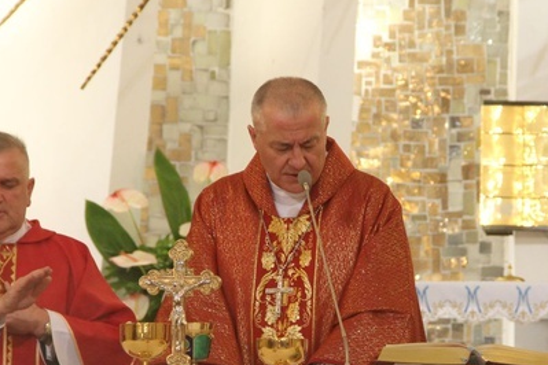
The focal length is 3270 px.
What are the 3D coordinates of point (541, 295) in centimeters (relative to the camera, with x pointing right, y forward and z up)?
(126, 1538, -53)

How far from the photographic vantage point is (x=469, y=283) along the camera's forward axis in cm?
1562

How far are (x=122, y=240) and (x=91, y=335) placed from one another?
583 centimetres

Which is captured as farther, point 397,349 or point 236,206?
point 236,206

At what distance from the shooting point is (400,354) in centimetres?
792

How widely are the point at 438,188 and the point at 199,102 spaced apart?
150 centimetres

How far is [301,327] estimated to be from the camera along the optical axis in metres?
10.2

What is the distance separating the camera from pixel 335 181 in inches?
410

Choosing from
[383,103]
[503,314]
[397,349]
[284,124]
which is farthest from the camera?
[383,103]

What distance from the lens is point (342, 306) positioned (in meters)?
10.0

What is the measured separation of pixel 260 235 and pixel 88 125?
23.9ft

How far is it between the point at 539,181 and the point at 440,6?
2239 mm

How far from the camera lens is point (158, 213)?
18492 millimetres

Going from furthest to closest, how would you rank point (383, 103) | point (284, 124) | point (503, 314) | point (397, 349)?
point (383, 103) → point (503, 314) → point (284, 124) → point (397, 349)

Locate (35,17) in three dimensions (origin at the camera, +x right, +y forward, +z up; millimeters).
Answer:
(-1274, 17522, 883)

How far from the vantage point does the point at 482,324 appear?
18.9 meters

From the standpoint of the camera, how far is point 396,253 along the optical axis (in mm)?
10218

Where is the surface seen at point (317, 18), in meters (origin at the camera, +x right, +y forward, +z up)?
(0.25, 18.37, 0.92)

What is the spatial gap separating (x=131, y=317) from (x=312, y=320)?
2.34ft

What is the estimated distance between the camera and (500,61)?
1936 cm

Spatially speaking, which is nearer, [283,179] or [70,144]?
[283,179]

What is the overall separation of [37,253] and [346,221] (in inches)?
48.1
